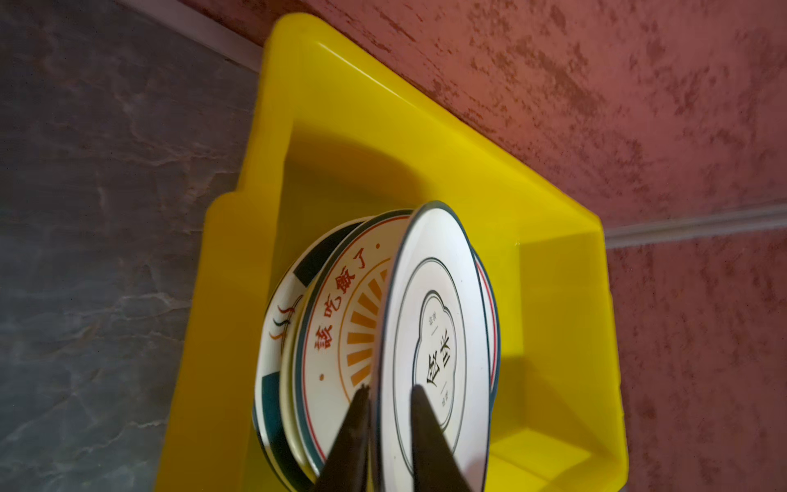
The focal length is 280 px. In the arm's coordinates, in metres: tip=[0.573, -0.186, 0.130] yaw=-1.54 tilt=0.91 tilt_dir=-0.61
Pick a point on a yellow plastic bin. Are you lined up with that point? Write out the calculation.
Yellow plastic bin: pixel (356, 149)
Where the gripper would land if lowered vertically: (305, 370)
Gap right in the picture ≈ 0.021 m
Gap up in the picture ≈ 0.123 m
Picture right, in the arm's axes = (cos(yaw), sin(yaw)) = (cos(-1.54), sin(-1.54)) = (0.031, -1.000)
Picture up, in the arm's axes = (-sin(yaw), cos(yaw)) = (1.000, 0.031)
Move = gap right × picture right + gap up × picture up = 0.021 × (0.031, -1.000) + 0.123 × (1.000, 0.031) = (0.124, -0.017) m
Goal = tip + move = (0.573, -0.186) + (0.124, -0.017) = (0.697, -0.203) m
Distance to move = √(0.124² + (-0.017)²) = 0.125 m
Lined up (within 0.02 m)? 0.125 ≥ 0.02, so no
